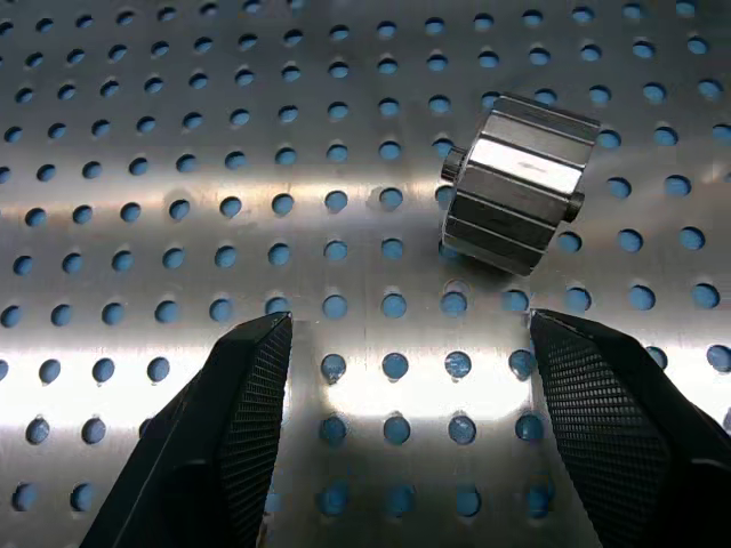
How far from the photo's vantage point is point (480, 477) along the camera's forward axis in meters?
0.102

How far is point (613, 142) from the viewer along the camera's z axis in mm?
133

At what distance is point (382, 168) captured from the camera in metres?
0.133

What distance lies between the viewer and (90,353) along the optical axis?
0.119m

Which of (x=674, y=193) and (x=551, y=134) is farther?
(x=674, y=193)

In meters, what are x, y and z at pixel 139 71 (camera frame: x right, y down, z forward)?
(-0.077, -0.071, 0.157)

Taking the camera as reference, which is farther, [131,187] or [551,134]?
[131,187]

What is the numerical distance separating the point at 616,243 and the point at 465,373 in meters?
0.054

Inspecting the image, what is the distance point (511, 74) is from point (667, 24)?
5.4cm

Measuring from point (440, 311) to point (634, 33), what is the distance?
114 mm

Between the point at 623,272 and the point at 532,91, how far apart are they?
0.063 metres

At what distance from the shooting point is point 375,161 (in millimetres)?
134

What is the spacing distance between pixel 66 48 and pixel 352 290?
14.4 centimetres

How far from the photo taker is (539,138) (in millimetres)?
97

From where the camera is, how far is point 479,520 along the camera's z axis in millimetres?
100

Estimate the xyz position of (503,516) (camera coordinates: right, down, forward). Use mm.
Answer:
(32, 54, 100)

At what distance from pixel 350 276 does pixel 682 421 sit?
0.079 metres

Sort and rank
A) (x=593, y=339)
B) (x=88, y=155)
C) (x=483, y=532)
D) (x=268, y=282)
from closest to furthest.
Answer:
(x=593, y=339) → (x=483, y=532) → (x=268, y=282) → (x=88, y=155)

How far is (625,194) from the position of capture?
0.125 m

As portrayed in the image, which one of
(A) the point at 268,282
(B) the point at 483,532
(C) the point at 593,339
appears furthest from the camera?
(A) the point at 268,282

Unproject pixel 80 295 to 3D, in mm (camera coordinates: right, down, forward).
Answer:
(-79, 6, 126)

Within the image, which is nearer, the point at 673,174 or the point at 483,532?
the point at 483,532

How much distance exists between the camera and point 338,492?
104mm
